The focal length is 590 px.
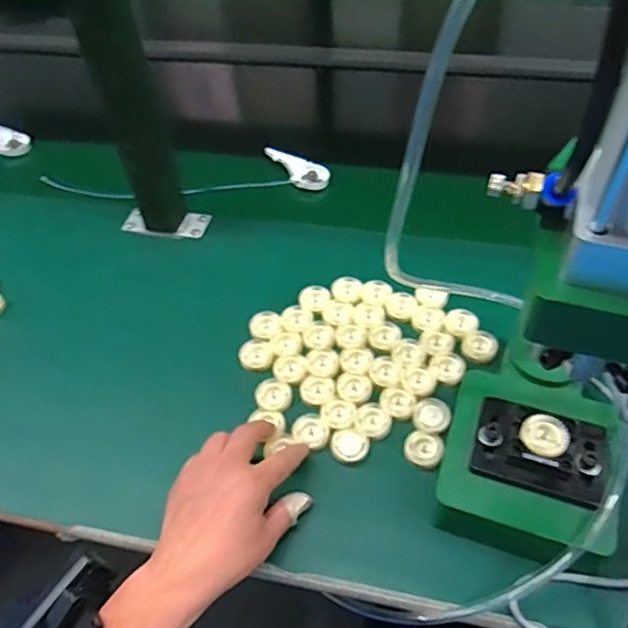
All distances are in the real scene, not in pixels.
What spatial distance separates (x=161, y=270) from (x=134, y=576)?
38.4cm

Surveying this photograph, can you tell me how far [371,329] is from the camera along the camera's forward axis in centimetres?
58.4

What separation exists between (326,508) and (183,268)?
35.5cm

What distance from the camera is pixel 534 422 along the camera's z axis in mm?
440

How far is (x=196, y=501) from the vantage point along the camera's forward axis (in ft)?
1.367

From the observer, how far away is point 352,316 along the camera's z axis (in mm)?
595

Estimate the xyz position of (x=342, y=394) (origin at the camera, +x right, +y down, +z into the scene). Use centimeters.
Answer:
(2.6, 7.4, 54.0)

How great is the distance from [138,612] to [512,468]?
27.5 centimetres

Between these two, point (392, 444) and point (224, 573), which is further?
point (392, 444)

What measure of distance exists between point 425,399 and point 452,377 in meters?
0.038

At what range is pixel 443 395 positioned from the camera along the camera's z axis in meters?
0.533

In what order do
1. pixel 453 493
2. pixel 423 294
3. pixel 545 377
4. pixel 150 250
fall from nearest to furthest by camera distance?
pixel 453 493, pixel 545 377, pixel 423 294, pixel 150 250

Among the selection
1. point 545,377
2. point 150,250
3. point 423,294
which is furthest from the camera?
point 150,250

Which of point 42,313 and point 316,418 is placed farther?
point 42,313

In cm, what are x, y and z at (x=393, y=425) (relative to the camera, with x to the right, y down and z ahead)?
(7.0, 9.9, 51.8)

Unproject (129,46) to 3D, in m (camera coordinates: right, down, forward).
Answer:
(-0.185, -0.269, 0.590)

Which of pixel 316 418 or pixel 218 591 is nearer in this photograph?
pixel 218 591

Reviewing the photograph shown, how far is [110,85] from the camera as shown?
60.6cm

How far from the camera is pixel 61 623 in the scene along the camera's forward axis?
0.385 metres

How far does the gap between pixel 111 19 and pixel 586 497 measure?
0.581 meters

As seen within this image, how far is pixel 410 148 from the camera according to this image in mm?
332

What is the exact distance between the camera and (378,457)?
504 millimetres

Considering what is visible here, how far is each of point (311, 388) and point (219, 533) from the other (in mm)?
177
